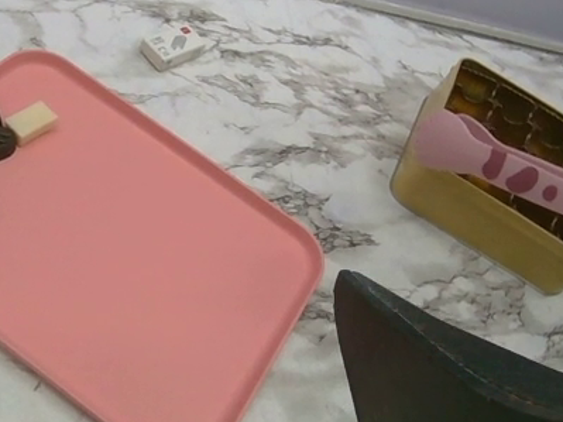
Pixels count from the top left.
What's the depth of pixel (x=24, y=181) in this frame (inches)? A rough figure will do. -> 17in
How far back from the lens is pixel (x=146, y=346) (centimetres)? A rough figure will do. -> 40cm
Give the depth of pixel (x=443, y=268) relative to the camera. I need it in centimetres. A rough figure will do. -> 56cm
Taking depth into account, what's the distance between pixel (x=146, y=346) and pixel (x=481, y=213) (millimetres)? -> 315mm
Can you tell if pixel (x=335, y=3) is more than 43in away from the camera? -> no
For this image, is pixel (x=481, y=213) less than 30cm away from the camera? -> no
